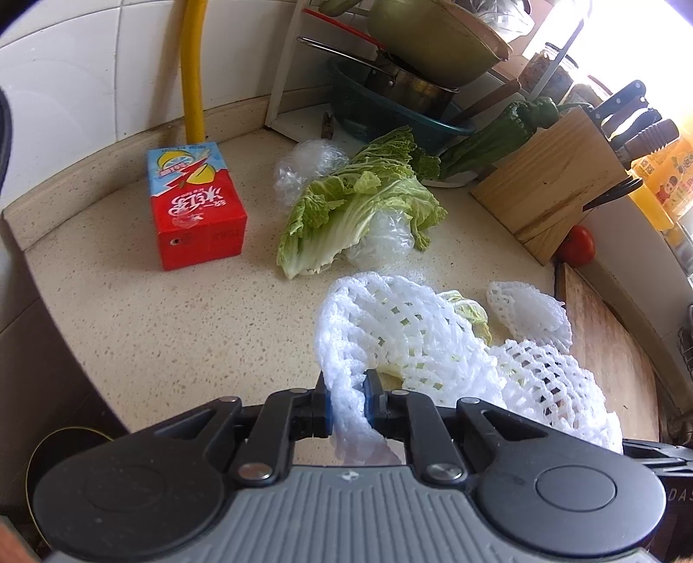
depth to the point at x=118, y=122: 19 centimeters
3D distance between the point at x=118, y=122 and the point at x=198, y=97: 8 centimeters
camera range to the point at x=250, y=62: 27 centimeters
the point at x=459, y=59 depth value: 28 centimeters
